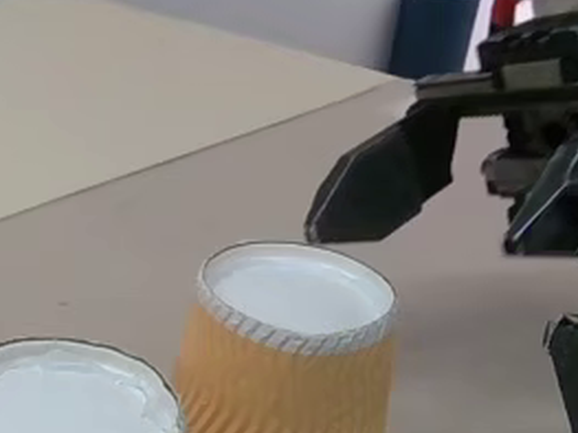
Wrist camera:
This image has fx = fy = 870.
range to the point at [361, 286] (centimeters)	23
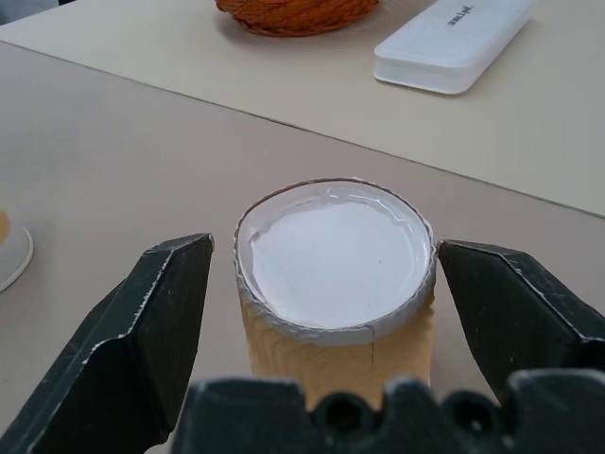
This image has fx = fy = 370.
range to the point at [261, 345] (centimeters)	10
